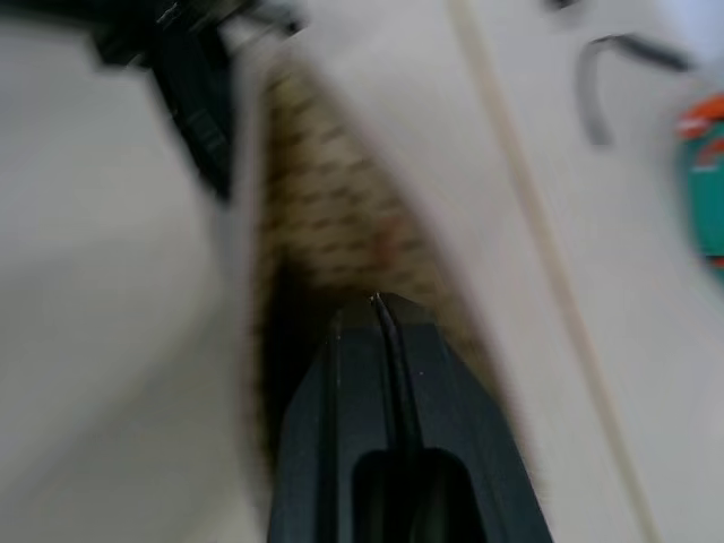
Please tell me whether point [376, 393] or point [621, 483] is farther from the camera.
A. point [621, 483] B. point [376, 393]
A

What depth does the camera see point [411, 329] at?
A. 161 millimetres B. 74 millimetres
B

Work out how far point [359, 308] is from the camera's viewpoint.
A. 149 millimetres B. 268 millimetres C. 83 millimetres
C

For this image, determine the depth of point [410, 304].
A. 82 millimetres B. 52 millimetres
A

